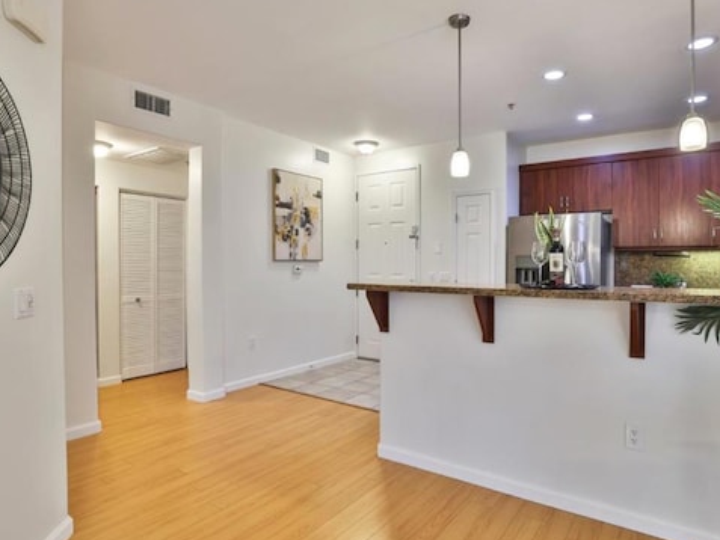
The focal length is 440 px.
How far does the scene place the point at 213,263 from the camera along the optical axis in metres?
4.14

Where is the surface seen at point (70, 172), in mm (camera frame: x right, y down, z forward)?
(-1983, -673, 3235)

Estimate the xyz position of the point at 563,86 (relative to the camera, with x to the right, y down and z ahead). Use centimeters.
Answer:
(159, -143, 331)

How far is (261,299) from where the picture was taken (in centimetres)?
463

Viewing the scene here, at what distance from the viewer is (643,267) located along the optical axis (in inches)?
175

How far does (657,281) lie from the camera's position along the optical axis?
418cm

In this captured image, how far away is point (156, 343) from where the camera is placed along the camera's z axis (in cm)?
519

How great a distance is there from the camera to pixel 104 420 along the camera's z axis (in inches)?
145

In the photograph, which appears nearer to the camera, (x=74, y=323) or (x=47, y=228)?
(x=47, y=228)

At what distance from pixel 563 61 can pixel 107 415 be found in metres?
4.40

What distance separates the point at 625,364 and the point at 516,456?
0.77 meters

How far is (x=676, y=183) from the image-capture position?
4015 mm

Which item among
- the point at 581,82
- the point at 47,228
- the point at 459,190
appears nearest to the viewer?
the point at 47,228

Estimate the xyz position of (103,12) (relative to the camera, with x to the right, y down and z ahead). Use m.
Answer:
(-1.40, -1.42, 2.56)

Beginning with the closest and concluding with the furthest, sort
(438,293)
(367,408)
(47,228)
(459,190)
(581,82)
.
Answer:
1. (47,228)
2. (438,293)
3. (581,82)
4. (367,408)
5. (459,190)

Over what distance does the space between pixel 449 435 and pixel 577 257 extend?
2.42 meters

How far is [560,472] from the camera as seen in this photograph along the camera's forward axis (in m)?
2.18

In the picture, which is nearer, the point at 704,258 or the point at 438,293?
the point at 438,293

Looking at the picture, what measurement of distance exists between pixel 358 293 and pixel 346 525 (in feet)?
12.4

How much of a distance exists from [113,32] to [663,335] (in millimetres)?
3422

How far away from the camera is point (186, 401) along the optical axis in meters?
4.11

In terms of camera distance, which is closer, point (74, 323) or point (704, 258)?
point (74, 323)

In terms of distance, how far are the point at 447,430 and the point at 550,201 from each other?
313 cm
